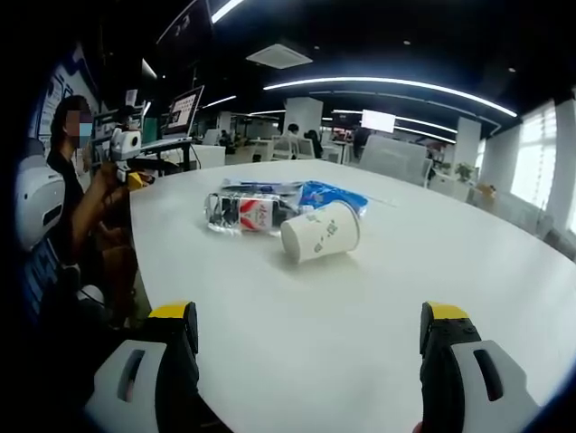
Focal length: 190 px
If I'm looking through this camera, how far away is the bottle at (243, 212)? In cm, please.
28.2 cm
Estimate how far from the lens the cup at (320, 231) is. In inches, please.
8.5 in
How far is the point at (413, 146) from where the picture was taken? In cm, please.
101.8 cm
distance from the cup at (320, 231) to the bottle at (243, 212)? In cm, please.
12.4 cm
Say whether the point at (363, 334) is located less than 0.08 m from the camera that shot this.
no
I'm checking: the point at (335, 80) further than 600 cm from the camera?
no
